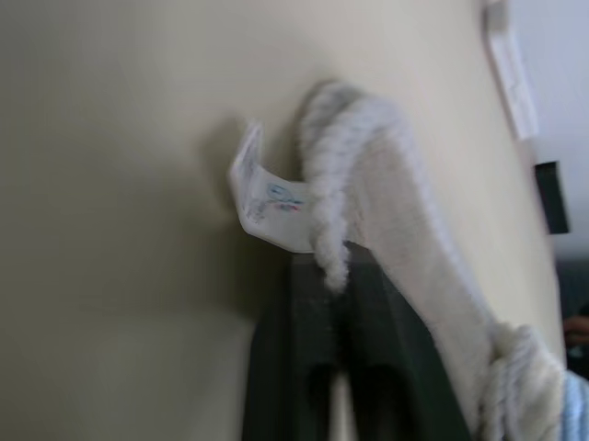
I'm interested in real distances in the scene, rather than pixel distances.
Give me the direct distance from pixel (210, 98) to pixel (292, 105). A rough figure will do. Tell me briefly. Close to 28mm.
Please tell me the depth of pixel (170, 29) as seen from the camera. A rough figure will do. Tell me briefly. Estimated at 80mm.
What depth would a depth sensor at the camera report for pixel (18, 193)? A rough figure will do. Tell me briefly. Close to 61mm.
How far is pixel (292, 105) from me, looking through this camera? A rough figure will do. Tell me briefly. Roughly 107mm.
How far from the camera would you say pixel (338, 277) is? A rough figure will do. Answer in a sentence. The camera is 72mm from pixel (338, 277).
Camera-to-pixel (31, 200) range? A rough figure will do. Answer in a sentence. I'd estimate 62mm.
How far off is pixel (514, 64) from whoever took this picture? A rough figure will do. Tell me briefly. Close to 439mm.
